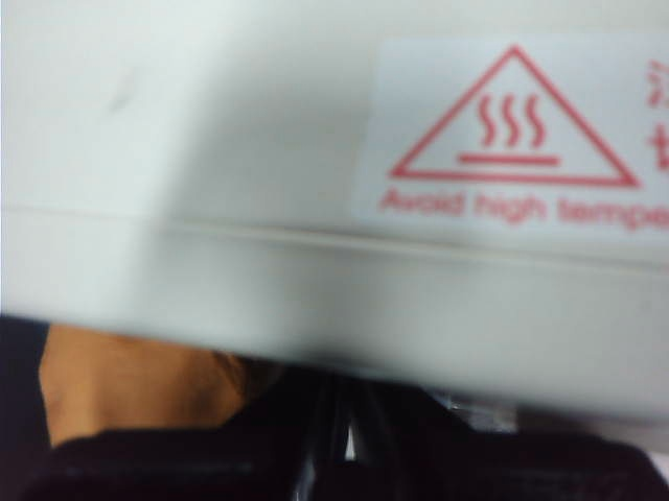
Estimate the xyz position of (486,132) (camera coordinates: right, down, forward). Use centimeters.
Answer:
(1.9, -1.6, 6.3)

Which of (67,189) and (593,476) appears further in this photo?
(67,189)

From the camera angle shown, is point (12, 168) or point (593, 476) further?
point (12, 168)

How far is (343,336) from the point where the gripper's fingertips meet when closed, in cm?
7.1

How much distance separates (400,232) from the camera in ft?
0.209

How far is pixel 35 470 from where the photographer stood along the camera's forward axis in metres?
0.209

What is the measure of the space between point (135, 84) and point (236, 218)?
0.029m

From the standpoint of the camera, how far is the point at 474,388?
0.060m

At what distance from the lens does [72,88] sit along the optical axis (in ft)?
0.258

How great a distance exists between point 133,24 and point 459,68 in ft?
0.174

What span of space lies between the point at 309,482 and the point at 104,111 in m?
0.071

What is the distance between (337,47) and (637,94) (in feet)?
0.131

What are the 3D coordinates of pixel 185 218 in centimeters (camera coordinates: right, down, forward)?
(-2.4, -0.5, 7.2)

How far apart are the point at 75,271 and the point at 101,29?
40mm

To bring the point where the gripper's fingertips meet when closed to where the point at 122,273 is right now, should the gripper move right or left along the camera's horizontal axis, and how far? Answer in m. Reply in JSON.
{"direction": "left", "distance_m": 0.034}

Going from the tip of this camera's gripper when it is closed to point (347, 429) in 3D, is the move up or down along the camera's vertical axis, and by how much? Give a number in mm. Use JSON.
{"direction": "down", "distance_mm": 21}

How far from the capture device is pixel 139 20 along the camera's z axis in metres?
0.077

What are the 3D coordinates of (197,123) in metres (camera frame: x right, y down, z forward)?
(-0.022, -0.019, 0.073)

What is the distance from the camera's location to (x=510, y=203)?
6.1 centimetres

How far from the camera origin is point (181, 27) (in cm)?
7.5

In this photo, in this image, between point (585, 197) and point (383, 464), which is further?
point (383, 464)

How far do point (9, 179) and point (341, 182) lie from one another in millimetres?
58

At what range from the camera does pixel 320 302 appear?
66 mm

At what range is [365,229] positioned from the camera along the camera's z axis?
65 mm

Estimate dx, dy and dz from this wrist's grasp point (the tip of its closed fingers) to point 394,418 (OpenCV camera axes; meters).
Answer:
(0.009, 0.004, -0.049)
